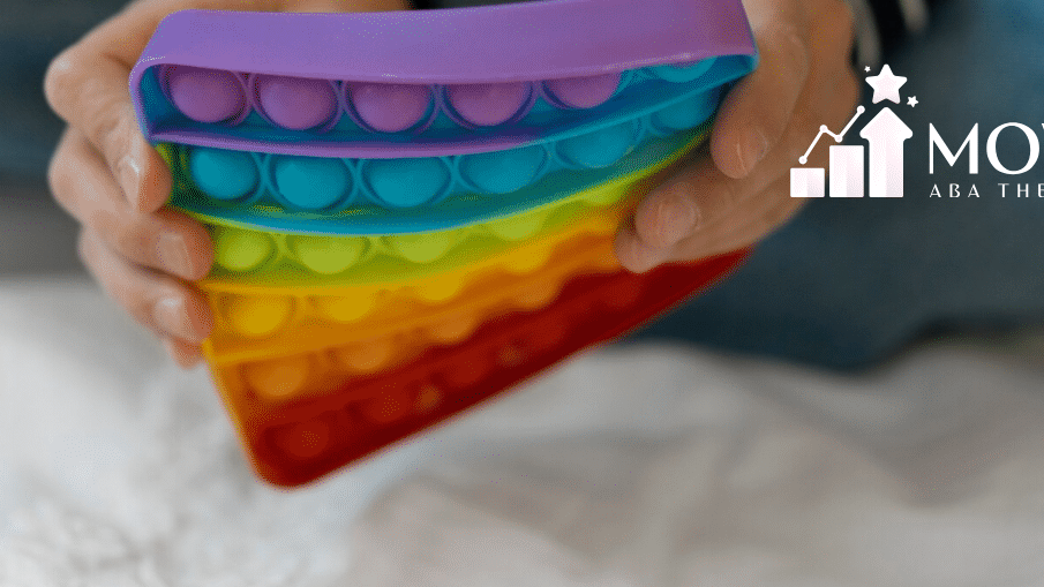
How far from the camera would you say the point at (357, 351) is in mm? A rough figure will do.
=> About 384 millimetres
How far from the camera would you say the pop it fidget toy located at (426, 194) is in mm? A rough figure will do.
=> About 340 millimetres
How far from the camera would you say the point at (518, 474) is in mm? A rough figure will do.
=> About 415 millimetres
